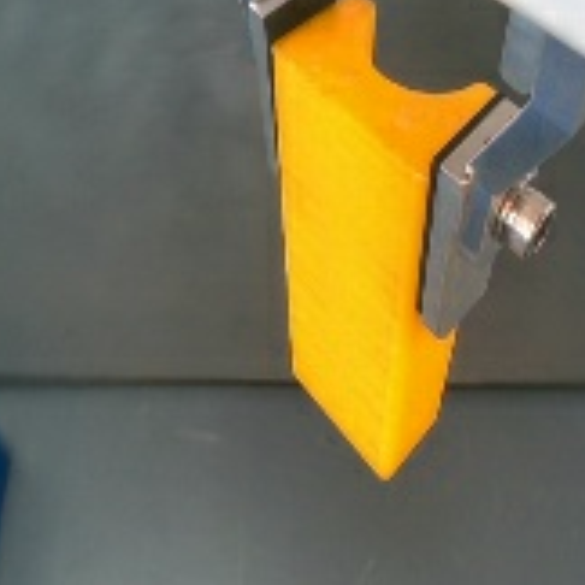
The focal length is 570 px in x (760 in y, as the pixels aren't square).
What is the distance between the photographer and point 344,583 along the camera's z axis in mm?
318

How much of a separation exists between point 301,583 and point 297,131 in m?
0.239

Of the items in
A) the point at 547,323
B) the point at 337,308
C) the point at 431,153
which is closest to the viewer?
the point at 431,153

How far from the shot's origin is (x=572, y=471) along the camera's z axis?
346 mm

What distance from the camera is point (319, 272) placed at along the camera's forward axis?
0.510 feet

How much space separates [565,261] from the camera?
35.2 cm

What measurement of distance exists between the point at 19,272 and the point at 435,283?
0.316 meters

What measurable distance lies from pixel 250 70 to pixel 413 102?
0.780 ft

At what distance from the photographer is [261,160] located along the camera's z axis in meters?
0.350

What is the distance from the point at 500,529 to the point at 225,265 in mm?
210

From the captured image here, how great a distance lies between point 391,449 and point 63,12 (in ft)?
0.926

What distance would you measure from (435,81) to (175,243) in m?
0.176

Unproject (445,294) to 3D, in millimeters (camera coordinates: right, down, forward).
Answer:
(34, 0, 120)

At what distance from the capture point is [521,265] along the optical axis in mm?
353

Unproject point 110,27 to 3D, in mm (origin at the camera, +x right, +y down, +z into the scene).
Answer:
(-105, -115, 341)

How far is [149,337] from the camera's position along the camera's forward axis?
14.52 inches

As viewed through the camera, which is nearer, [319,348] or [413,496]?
[319,348]

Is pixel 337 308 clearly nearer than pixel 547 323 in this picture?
Yes

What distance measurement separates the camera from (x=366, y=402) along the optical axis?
0.166m

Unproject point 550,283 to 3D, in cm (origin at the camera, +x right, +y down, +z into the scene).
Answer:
(16.9, -0.5, 35.5)

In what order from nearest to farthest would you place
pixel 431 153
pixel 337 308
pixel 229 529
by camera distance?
1. pixel 431 153
2. pixel 337 308
3. pixel 229 529

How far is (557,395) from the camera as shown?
1.217 ft

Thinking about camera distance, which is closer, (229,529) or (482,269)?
(482,269)
